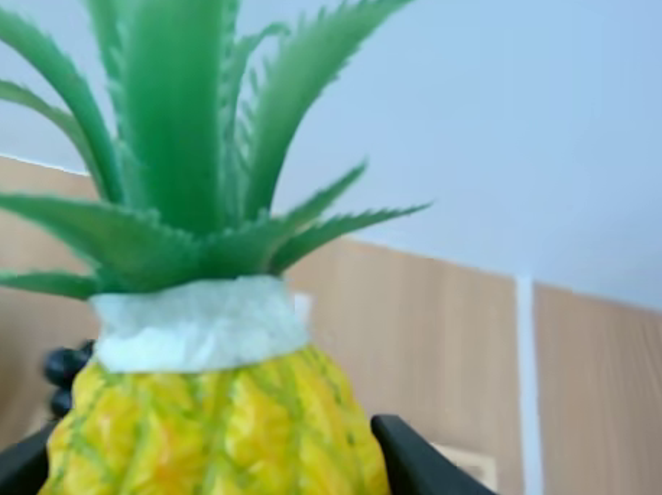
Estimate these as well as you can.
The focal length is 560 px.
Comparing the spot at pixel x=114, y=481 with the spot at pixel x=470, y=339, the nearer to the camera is the spot at pixel x=114, y=481.
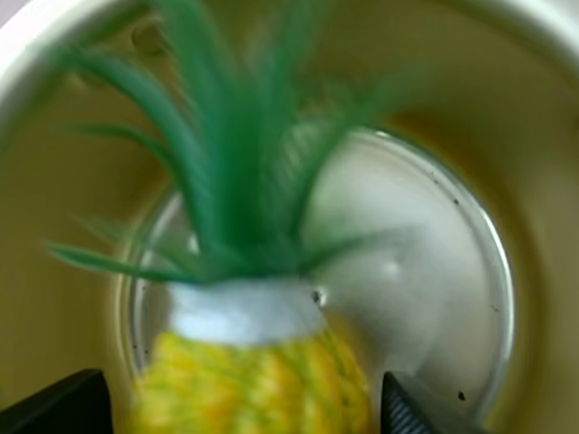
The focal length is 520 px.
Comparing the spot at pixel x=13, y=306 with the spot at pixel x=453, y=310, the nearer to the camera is the spot at pixel x=13, y=306.
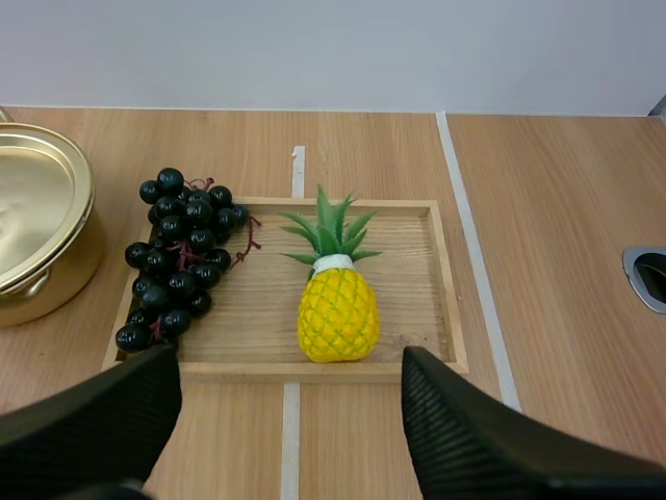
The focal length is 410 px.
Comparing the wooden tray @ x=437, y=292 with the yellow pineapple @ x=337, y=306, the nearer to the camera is the yellow pineapple.
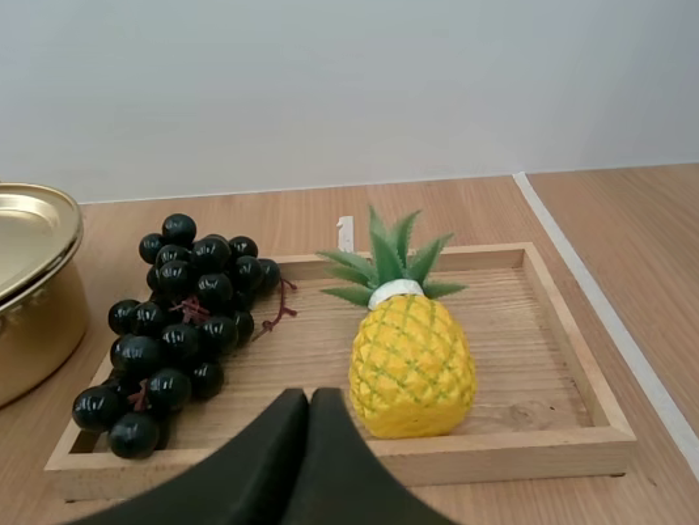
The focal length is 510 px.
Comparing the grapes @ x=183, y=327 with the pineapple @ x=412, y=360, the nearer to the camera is the pineapple.
